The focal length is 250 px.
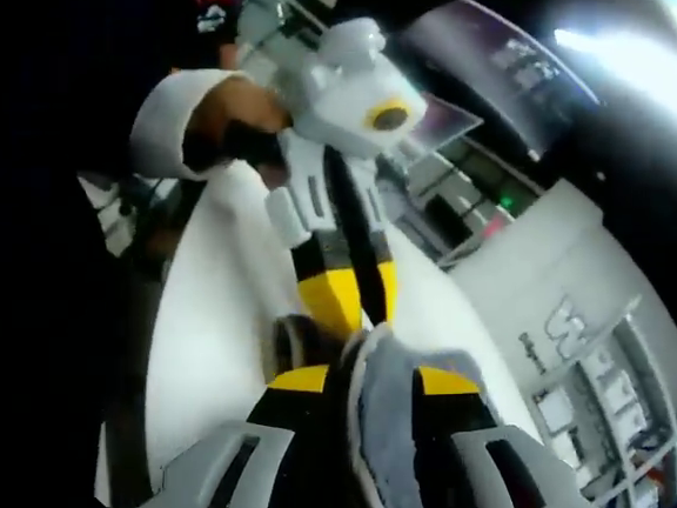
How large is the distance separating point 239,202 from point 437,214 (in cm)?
350.3

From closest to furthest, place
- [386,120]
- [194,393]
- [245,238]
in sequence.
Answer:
[194,393], [386,120], [245,238]

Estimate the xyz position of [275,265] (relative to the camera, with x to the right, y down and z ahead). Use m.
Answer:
(-0.048, 0.008, 0.186)

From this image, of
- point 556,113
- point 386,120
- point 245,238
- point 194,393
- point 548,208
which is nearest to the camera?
point 194,393

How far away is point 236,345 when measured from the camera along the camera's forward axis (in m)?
0.115

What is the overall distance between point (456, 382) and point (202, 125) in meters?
0.234

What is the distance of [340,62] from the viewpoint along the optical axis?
0.113 metres

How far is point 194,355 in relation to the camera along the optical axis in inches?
3.65

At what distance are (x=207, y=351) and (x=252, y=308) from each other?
0.044m

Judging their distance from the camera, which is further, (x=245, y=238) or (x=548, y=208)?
(x=548, y=208)

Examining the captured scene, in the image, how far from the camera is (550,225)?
6.511ft

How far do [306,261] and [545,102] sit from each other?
2.392 feet

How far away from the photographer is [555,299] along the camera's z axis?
6.090 ft

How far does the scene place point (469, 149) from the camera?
385.2 cm

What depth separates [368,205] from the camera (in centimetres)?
17.6

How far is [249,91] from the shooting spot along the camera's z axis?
0.153m

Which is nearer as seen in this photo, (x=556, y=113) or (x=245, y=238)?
(x=245, y=238)

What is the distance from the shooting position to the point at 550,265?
6.200 ft

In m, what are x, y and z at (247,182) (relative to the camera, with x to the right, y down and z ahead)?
(-0.093, -0.071, 0.235)

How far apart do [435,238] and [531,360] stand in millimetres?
1704

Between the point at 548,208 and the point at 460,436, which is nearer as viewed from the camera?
the point at 460,436

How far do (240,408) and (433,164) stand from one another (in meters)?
4.971

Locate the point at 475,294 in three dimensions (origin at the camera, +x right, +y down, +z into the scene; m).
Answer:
(1.473, 0.445, 2.398)
